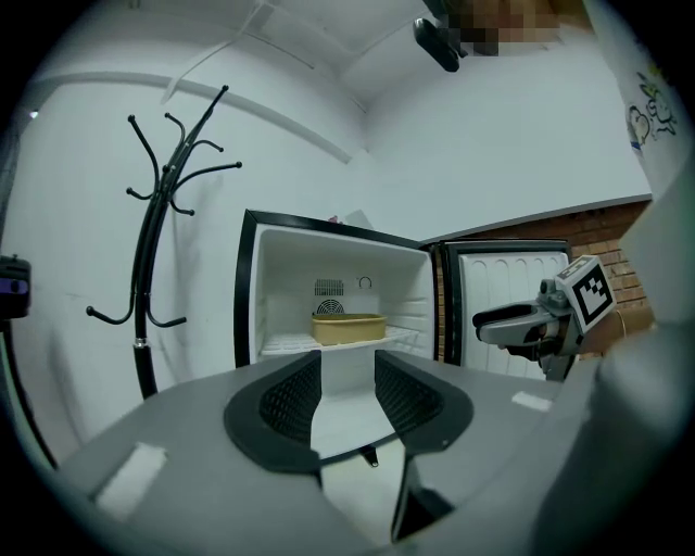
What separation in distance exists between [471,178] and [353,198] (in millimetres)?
706

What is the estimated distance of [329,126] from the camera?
931 millimetres

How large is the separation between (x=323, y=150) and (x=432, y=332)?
1.19 metres

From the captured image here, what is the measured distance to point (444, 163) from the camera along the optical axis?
0.73 metres

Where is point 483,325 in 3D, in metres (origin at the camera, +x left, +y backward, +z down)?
(-0.179, -0.176, 0.068)

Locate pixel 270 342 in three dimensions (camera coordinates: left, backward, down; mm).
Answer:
(152, -288, 133)

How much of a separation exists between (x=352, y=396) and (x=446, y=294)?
384 millimetres

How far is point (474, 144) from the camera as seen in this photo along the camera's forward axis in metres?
0.60

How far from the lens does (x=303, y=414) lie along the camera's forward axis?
80 mm

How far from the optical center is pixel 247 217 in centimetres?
21.4

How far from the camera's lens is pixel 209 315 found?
18.80 inches

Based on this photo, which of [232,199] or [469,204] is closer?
[232,199]

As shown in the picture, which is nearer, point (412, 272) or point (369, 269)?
point (412, 272)

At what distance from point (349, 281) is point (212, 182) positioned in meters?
0.70

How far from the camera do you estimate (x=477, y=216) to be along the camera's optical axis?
628 mm

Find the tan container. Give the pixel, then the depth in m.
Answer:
(349,327), 0.307 m

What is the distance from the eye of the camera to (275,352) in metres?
0.24

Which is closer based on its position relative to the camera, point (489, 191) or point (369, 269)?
point (369, 269)
